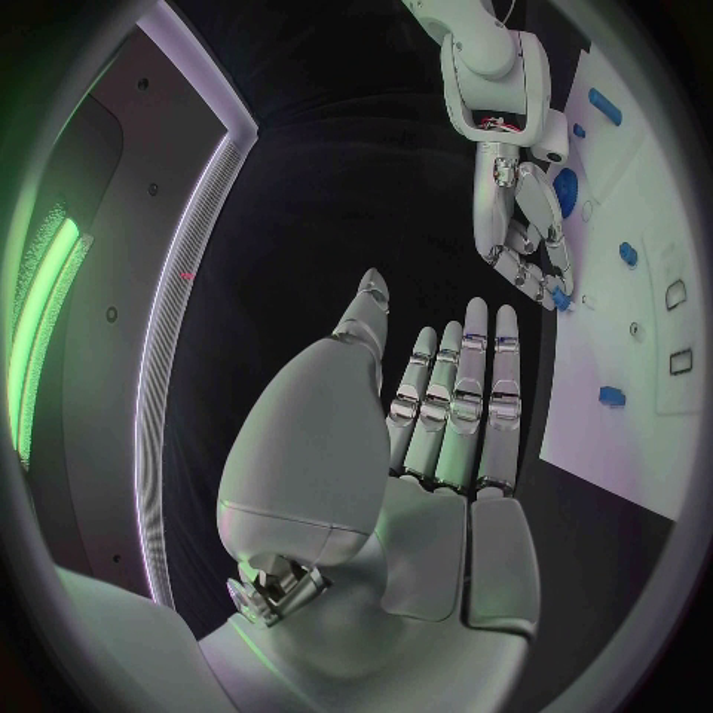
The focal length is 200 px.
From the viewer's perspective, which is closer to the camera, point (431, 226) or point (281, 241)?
point (431, 226)

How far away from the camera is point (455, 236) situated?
0.607 metres

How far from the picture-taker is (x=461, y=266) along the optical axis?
588 mm

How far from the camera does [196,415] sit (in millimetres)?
803

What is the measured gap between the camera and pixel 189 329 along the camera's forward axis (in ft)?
2.951

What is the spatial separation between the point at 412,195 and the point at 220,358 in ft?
3.194

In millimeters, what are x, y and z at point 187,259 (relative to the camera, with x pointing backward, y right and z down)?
(-899, -1012, -466)

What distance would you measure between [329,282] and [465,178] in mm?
635

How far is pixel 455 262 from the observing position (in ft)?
1.955

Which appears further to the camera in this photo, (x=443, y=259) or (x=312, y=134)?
(x=312, y=134)

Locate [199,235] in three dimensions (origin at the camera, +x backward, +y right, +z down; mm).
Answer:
(-928, -968, -594)

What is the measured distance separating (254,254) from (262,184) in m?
0.406

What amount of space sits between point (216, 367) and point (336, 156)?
0.978m

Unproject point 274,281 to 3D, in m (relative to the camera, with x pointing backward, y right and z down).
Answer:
(-0.774, -0.351, -0.251)

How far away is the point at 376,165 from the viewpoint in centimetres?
73.7

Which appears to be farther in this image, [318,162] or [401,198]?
[318,162]

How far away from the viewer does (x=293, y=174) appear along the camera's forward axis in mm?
859

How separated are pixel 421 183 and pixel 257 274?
744mm

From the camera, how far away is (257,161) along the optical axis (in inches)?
38.73

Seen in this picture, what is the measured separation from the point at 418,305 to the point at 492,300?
23.6cm

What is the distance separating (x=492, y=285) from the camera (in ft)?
1.800
